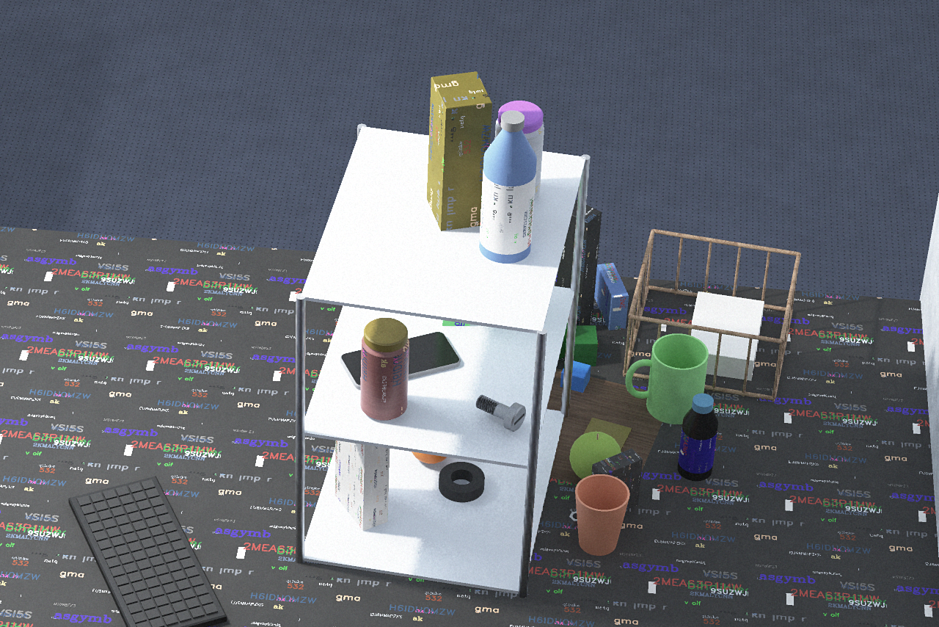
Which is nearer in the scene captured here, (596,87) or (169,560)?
(169,560)

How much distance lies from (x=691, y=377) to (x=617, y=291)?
0.808 ft

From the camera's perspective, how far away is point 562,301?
13.328 ft

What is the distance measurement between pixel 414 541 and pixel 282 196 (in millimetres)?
2026

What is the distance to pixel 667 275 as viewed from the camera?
5.771 m

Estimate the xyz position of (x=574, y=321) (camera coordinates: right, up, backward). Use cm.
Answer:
(15.2, -1.1, -411.6)

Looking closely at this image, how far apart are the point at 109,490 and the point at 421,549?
17.85 inches

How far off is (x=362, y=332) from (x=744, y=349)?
25.58 inches

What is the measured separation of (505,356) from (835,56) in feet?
8.687

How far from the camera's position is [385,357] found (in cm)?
377.0

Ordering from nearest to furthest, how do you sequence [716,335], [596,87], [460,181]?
[460,181], [716,335], [596,87]

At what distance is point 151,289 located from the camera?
442.6cm

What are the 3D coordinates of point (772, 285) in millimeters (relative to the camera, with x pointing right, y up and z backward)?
(611, 56, -5759)

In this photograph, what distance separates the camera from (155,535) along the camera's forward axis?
13.049ft

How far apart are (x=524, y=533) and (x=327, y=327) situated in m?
0.652

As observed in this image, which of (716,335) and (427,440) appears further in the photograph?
(716,335)

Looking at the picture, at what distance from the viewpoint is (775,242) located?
5871mm

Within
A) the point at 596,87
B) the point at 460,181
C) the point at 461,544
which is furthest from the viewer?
the point at 596,87

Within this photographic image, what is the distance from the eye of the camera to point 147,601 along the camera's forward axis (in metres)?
3.876

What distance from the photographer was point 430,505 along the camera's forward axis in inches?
159.96

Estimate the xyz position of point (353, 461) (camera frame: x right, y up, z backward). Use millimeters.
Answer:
(-162, -206, -3969)

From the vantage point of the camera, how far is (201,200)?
5.902 meters
